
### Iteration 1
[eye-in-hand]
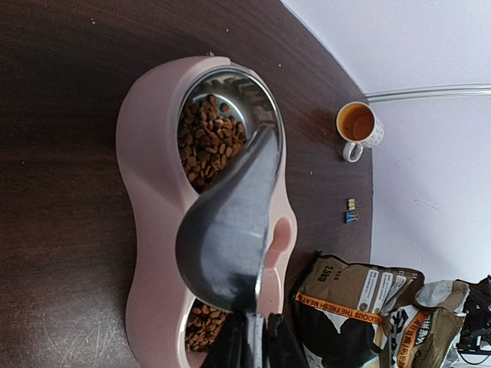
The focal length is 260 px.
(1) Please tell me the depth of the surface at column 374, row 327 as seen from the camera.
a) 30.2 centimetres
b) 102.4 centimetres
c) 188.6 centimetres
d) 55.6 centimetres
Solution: a
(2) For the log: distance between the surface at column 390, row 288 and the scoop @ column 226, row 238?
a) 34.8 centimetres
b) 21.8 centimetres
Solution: a
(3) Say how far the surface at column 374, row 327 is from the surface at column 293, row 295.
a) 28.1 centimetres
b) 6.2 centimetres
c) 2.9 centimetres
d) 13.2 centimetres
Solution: d

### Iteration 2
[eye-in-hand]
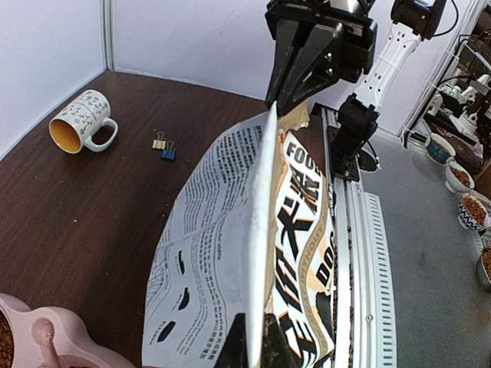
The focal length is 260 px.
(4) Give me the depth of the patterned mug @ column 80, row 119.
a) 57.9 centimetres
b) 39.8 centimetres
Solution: b
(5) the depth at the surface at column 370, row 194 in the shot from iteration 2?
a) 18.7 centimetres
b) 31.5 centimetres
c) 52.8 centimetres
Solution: c
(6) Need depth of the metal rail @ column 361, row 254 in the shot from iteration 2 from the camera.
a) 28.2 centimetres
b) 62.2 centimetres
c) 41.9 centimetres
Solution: c
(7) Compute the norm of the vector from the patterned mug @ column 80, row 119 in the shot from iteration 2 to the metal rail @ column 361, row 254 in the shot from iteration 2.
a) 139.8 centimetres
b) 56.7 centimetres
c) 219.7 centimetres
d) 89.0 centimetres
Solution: b
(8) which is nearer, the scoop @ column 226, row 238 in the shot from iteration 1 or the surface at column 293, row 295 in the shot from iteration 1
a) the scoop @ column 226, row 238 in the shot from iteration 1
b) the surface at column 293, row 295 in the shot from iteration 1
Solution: a
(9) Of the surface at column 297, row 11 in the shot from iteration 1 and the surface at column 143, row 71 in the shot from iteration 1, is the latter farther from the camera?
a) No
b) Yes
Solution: a
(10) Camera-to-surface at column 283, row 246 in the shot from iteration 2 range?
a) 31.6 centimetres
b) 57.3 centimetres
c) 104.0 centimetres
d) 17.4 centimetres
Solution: d
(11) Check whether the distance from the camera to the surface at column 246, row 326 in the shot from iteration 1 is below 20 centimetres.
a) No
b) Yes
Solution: b
